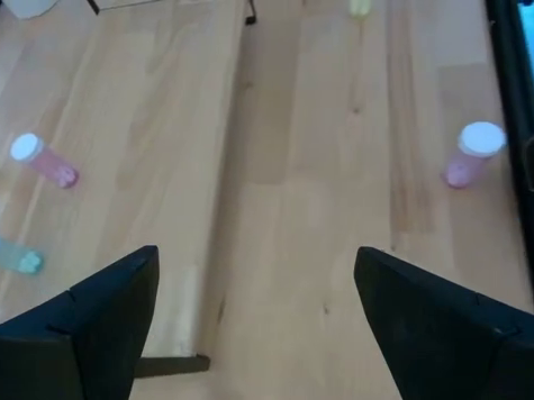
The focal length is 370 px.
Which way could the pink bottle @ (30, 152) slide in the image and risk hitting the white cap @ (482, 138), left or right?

Right.

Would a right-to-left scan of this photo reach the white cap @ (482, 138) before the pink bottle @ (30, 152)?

Yes.

